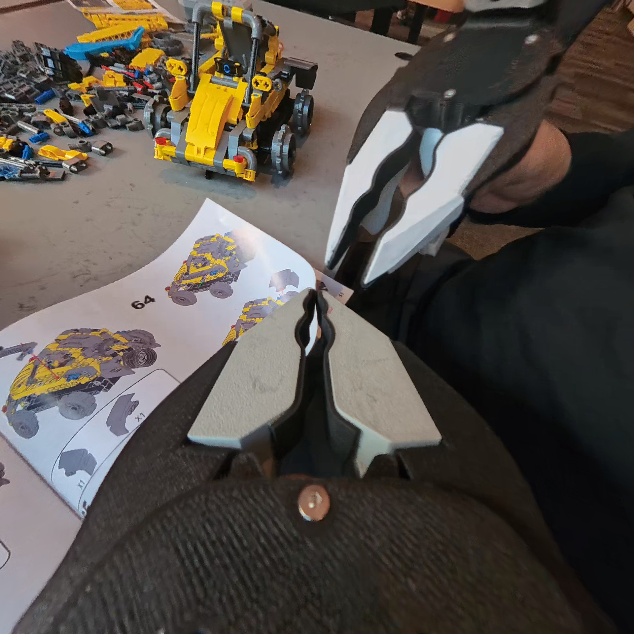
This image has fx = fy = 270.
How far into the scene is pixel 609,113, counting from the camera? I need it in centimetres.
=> 222.1 cm.
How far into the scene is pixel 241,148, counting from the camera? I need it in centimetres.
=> 21.6 cm.
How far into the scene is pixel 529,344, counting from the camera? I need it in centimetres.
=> 16.7 cm.
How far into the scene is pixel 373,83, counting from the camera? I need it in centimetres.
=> 39.2 cm.
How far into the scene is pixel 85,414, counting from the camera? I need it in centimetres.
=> 12.7 cm.
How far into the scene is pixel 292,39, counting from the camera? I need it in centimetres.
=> 44.5 cm.
